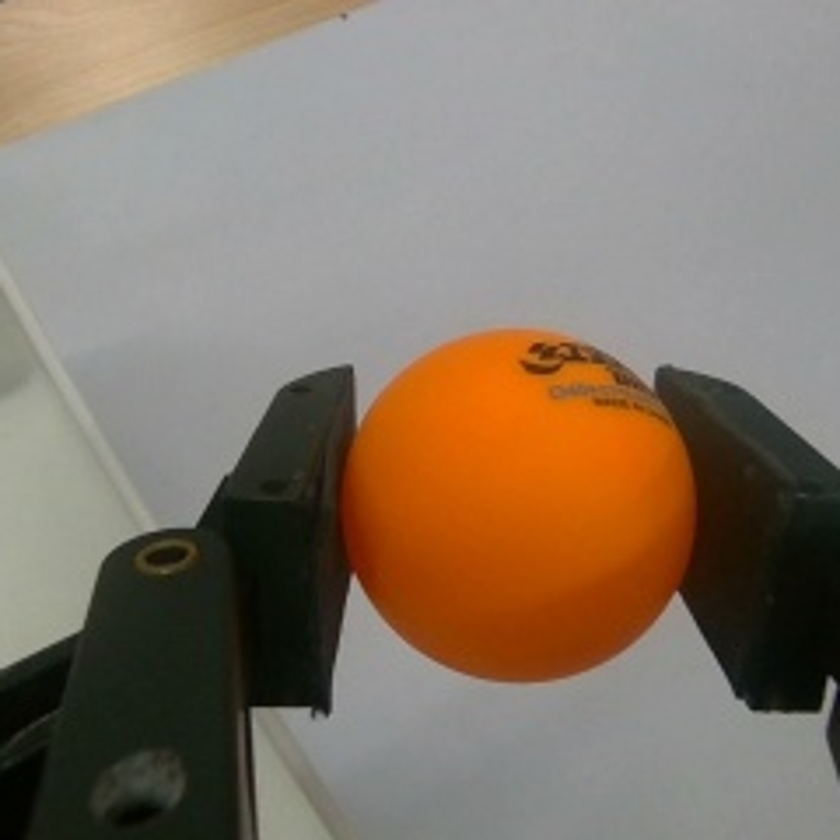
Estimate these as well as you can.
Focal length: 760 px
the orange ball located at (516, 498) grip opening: 4 cm
